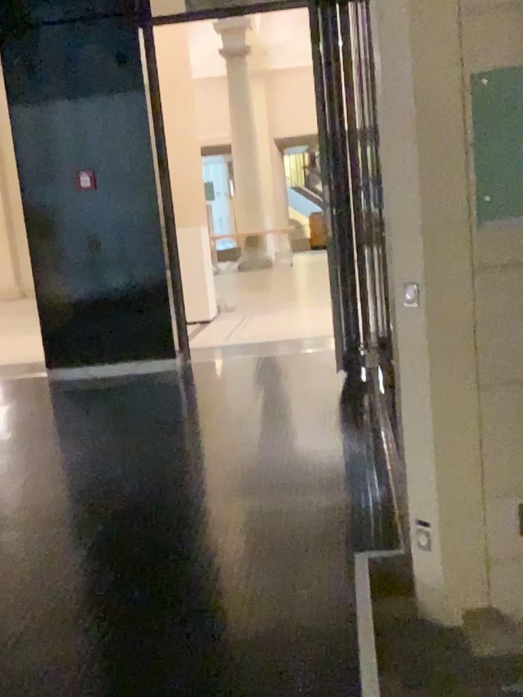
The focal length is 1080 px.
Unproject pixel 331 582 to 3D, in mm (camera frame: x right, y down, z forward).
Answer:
(256, 858, 3902)

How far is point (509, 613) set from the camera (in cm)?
378

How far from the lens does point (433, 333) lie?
3731 mm

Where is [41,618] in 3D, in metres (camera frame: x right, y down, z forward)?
(-0.80, 0.98, 3.86)

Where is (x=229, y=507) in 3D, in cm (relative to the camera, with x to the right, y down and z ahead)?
(-14, 70, 478)

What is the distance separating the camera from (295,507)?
4714 mm

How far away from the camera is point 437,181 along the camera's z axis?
3628 millimetres

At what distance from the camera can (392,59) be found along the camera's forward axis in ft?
11.9

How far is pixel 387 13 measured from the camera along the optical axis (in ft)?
11.8

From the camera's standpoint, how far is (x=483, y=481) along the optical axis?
148 inches

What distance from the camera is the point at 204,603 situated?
152 inches

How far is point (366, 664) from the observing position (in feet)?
9.83
